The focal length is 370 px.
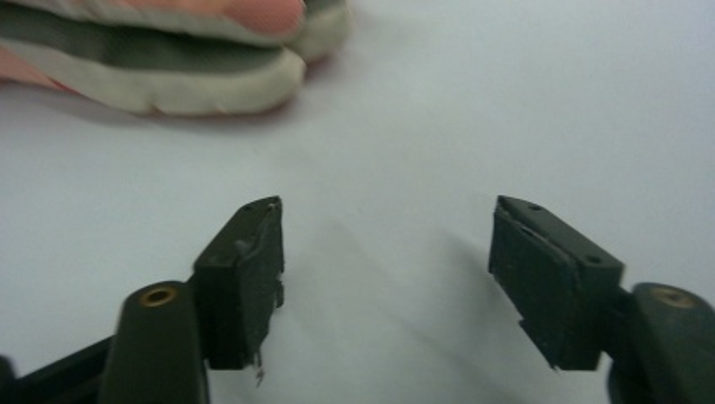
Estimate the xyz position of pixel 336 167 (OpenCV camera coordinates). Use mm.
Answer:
(-7, -11, 121)

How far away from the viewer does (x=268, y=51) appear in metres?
0.126

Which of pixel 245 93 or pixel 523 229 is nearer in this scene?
pixel 523 229

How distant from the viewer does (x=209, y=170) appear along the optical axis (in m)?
0.119

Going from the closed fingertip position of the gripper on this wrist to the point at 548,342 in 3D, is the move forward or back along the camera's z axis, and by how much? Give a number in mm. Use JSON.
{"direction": "back", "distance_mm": 41}

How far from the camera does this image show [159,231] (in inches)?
4.08

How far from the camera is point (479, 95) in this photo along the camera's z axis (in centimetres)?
14.8

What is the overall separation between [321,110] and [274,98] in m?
0.021

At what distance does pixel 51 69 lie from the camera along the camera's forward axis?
0.421 ft

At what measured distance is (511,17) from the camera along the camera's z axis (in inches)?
6.97

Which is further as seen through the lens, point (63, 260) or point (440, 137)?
point (440, 137)

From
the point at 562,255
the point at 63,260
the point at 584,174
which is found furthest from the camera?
the point at 584,174

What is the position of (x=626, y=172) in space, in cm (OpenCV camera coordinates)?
(9.2, -1.0, 12.5)

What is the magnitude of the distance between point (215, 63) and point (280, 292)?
8.1cm

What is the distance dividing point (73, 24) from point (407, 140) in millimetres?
121

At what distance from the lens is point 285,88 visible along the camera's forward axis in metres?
0.132

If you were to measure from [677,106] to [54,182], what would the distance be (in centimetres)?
22.6

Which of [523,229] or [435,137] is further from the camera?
[435,137]

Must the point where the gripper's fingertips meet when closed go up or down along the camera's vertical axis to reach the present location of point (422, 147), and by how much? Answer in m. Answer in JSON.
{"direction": "up", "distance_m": 0.026}

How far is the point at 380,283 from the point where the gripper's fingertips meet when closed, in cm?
1.9

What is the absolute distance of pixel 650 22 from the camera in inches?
6.91

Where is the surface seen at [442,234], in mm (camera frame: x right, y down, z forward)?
(25, 10, 106)

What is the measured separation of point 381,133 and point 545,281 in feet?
0.267

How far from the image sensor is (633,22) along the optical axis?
0.175 m

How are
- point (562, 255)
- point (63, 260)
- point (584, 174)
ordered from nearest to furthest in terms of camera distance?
point (562, 255) < point (63, 260) < point (584, 174)

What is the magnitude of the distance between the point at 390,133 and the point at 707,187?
0.382 feet

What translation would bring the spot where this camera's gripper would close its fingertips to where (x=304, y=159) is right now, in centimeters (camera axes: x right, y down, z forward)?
(-2.7, -2.1, 1.2)
